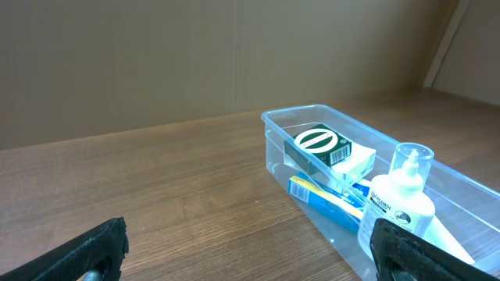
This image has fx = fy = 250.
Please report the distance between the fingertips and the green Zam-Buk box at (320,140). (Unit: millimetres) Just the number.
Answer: 259
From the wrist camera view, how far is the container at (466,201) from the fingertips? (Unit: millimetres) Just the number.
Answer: 293
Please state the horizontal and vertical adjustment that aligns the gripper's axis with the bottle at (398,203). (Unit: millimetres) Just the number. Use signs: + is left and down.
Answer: -138, 82
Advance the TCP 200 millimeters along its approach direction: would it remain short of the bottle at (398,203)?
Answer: no
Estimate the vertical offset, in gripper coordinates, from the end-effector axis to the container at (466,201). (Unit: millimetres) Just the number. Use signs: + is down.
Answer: 105
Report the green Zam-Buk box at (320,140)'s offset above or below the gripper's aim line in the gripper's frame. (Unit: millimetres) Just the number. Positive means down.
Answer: 75
